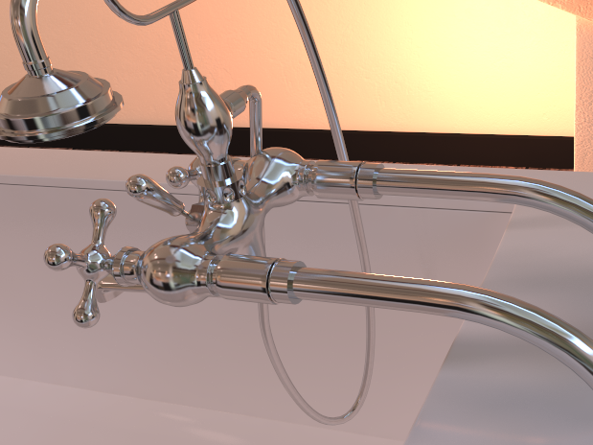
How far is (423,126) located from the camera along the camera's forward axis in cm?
264

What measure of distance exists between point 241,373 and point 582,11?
1.02m

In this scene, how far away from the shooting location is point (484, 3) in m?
2.37

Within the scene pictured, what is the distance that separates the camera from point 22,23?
450 millimetres

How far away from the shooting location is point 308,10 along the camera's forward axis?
2.61 m

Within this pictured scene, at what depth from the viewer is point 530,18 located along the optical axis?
2332mm

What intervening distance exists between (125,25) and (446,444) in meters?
2.54

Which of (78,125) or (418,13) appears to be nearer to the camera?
(78,125)

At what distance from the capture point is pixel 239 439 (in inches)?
47.7

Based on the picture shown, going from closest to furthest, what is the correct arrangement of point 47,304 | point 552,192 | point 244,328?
point 552,192, point 244,328, point 47,304

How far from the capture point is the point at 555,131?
247 centimetres

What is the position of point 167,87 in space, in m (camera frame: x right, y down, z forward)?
(-0.44, -0.46, 2.98)

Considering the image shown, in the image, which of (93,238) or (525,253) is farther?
(525,253)

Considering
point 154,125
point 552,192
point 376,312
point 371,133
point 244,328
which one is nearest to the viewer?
point 552,192

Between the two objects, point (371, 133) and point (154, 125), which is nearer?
point (371, 133)

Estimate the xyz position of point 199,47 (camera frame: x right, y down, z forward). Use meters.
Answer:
(-0.31, -0.56, 2.84)

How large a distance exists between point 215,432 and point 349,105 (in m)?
1.66

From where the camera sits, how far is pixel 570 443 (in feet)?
1.91

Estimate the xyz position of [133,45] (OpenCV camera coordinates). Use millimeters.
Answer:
(-540, -587, 2947)

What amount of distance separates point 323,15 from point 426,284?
219 cm

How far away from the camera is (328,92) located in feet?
2.57

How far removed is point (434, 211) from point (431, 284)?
468 millimetres

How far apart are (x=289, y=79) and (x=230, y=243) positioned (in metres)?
2.19
